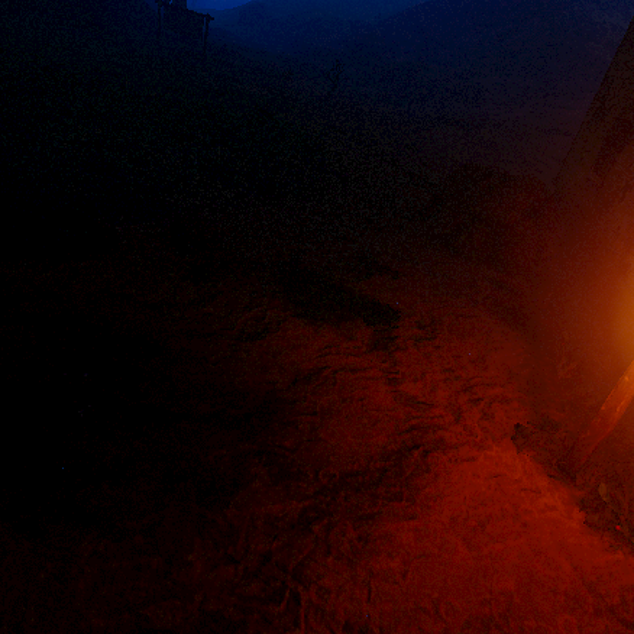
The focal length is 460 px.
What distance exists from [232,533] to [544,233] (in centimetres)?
853

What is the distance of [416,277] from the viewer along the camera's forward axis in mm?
8293

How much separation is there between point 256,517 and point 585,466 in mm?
3592

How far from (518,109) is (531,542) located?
86.5ft

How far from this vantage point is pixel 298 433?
472 centimetres

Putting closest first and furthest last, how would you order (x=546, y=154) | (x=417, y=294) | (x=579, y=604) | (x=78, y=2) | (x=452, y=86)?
(x=579, y=604) → (x=417, y=294) → (x=546, y=154) → (x=78, y=2) → (x=452, y=86)

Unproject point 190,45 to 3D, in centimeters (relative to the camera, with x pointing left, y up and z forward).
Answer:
(798, 1724, 2860)

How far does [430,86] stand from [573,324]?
27820 millimetres

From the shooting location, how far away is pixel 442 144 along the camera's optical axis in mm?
19252

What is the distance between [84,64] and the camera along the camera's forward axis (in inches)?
642

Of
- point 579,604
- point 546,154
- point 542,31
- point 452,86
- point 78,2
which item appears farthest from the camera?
point 542,31

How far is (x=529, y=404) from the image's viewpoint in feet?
19.4

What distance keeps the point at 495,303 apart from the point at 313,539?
5796 mm

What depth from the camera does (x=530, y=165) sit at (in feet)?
62.3

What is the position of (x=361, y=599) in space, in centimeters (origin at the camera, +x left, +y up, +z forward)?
(-33, -205, 354)

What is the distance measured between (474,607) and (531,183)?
8.53 metres

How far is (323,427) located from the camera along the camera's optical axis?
4.85 m

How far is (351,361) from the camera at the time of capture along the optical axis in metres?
5.85

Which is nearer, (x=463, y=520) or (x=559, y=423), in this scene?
(x=463, y=520)

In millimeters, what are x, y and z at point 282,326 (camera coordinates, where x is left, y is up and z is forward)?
(432, -101, 6147)

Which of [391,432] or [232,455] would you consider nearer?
[232,455]

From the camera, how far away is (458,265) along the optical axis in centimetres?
919
